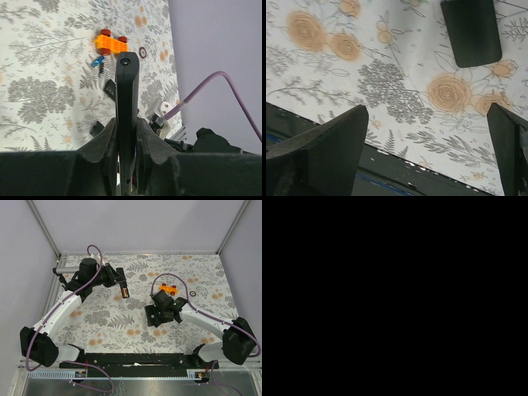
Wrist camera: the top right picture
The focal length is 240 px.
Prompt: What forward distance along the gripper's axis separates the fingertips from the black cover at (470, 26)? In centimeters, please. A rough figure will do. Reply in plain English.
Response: Depth-wise, along the approach, the black cover at (470, 26) lies in front of the fingers by 6 cm.

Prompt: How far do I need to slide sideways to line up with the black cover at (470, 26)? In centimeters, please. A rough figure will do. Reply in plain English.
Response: The left-right offset of the black cover at (470, 26) with respect to the end effector is 3 cm right.

